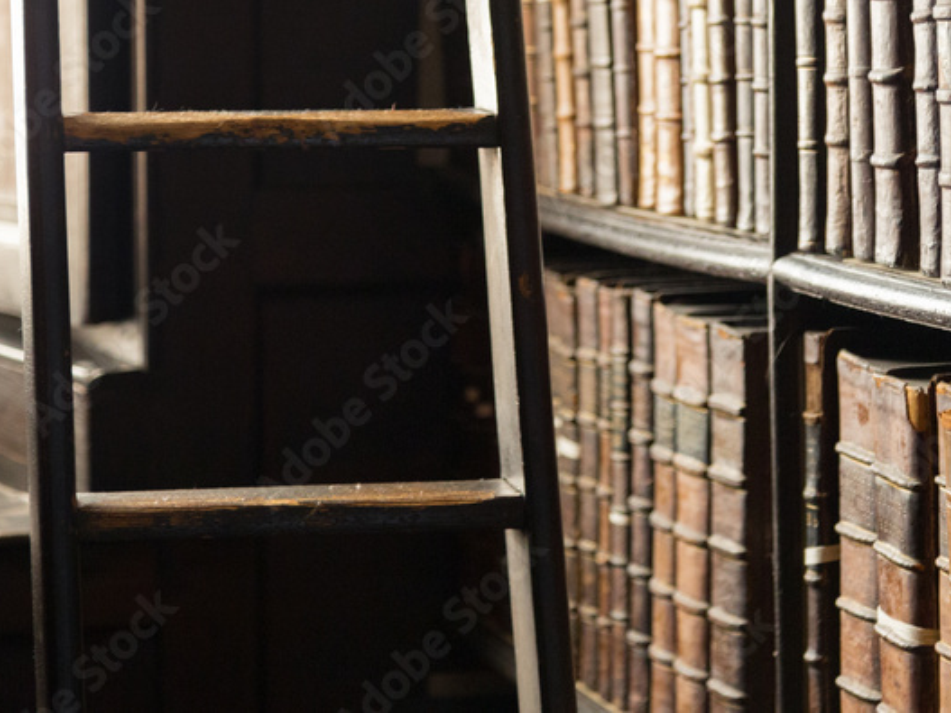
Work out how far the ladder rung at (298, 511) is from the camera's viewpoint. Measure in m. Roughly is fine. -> ~1.42 m
